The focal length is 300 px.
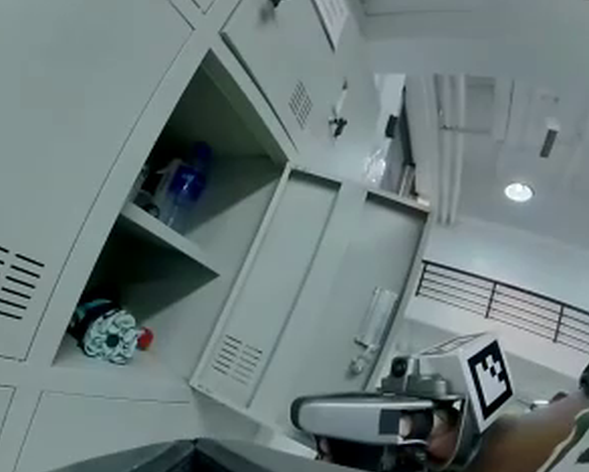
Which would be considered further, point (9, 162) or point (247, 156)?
point (247, 156)

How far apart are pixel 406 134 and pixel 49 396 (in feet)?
18.580

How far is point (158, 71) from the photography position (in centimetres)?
29.9

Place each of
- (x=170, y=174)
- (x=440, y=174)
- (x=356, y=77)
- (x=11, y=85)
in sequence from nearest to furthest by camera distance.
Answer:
1. (x=11, y=85)
2. (x=170, y=174)
3. (x=356, y=77)
4. (x=440, y=174)

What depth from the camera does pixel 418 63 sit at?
5.479 feet

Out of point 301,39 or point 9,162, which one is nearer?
point 9,162

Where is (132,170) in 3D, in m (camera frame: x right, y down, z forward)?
(-0.162, -0.075, 0.288)

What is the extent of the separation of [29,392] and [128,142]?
284 millimetres

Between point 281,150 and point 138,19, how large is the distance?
12.18 inches

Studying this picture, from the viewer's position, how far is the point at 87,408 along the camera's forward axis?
0.856 feet

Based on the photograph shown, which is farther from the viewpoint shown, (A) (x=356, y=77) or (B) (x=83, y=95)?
(A) (x=356, y=77)

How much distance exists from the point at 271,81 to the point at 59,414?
550 millimetres

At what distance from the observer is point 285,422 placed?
41.5cm

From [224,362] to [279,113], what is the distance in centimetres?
41.4

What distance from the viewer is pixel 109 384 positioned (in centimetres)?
28.9

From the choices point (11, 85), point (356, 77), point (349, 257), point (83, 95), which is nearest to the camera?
point (11, 85)

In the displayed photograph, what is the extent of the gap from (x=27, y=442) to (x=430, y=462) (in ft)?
1.332

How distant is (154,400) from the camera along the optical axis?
1.175 feet

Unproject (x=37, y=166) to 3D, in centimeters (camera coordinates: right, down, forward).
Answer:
(-20.8, -7.1, 19.9)

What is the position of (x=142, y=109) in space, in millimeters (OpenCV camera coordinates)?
(-148, -139, 288)

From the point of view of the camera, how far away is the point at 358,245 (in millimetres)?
518

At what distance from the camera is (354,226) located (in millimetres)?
521

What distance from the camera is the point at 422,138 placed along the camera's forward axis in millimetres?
5199
